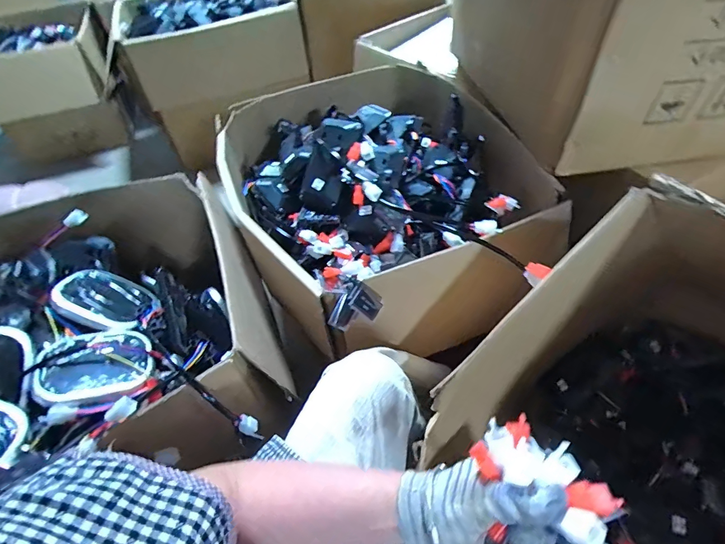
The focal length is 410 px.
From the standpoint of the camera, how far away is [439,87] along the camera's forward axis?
923 millimetres

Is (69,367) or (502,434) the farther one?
(69,367)

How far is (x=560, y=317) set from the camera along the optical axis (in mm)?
647

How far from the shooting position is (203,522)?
0.247m

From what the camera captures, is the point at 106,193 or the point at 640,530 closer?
the point at 640,530

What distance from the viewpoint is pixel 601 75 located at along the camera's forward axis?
0.583 metres

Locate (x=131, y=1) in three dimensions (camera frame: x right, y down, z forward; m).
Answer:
(-0.736, -0.861, 1.311)

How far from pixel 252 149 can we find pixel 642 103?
2.564 feet

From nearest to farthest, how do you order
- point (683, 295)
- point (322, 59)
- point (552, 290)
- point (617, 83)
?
point (552, 290) < point (617, 83) < point (683, 295) < point (322, 59)

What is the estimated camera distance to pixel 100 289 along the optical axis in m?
0.682

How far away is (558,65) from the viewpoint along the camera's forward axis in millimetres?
644

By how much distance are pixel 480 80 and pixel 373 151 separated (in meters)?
0.448

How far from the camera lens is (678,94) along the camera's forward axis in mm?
610

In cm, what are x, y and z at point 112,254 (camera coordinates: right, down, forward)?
(-46.5, -3.2, 76.3)

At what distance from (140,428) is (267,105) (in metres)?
0.754

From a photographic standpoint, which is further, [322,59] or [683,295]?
[322,59]

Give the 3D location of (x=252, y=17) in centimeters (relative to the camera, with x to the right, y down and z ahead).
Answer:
(-35.6, -82.1, 132.4)

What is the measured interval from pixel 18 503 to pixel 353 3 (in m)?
1.681

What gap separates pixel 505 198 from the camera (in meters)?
0.731

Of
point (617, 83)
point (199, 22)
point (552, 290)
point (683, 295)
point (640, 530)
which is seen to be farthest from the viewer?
point (199, 22)

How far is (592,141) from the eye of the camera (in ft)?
2.125

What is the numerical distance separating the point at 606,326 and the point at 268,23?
4.421 feet

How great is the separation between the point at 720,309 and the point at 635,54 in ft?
1.661
